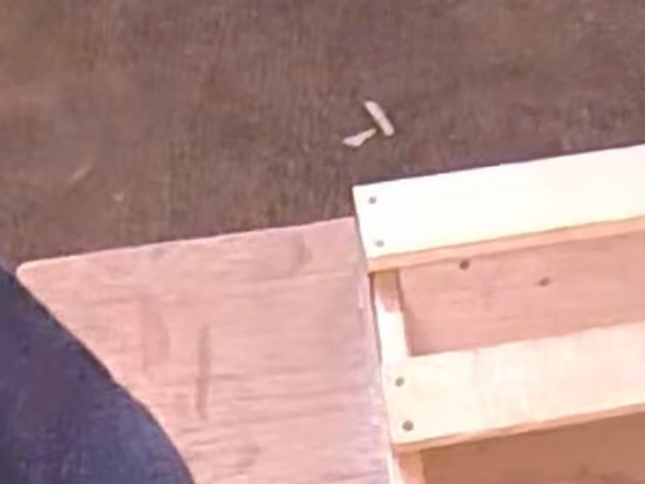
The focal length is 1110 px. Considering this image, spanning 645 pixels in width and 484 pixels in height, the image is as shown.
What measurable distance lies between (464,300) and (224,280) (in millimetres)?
135

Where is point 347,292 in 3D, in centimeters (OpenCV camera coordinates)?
(1.4, 2.8, 61.9)

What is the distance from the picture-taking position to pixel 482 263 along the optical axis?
614mm

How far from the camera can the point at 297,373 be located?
1.983 feet

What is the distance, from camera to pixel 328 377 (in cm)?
60.0

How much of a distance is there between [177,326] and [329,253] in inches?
3.68

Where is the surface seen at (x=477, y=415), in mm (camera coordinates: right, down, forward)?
(69, 78, 493)

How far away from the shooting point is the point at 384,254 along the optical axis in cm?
53.4

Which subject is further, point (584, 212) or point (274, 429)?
point (274, 429)

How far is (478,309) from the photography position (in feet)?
2.023

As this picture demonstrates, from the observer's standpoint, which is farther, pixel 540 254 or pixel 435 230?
pixel 540 254

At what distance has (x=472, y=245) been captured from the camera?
533 mm

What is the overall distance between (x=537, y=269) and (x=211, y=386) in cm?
19.1

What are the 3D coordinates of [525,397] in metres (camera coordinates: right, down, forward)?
(0.091, 0.070, 0.493)

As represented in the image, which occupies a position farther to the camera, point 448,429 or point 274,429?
point 274,429

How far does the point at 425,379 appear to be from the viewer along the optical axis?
502 millimetres

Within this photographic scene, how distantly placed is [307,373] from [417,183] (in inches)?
5.03

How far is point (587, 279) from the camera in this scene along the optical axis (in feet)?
2.019

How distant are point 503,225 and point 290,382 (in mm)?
151

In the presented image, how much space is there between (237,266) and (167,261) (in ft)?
0.130

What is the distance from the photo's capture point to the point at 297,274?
62.7cm
